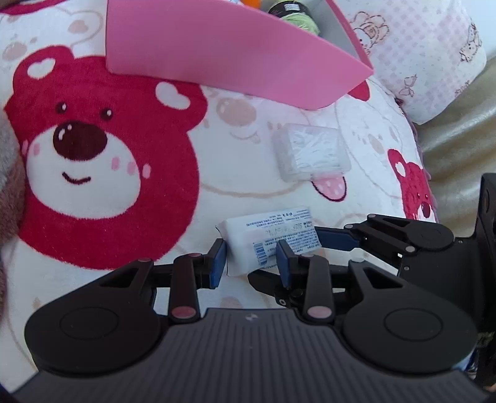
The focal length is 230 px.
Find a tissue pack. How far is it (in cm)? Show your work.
Location: (270, 238)
Edges: (264, 213), (275, 265)
Size in pixels = sqrt((275 - 264)^2 + (265 - 213)^2) = 53 px
True size ≈ 3.8 cm
Distance = focal length * true size / size in pixels = 230 * 3.8 / 53 = 16.5 cm
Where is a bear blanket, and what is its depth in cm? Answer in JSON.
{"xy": [102, 154], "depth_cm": 16.7}
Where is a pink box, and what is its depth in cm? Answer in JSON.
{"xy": [235, 58], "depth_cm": 20.1}
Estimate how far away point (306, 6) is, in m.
0.271
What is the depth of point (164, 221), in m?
0.180
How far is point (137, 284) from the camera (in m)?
0.072
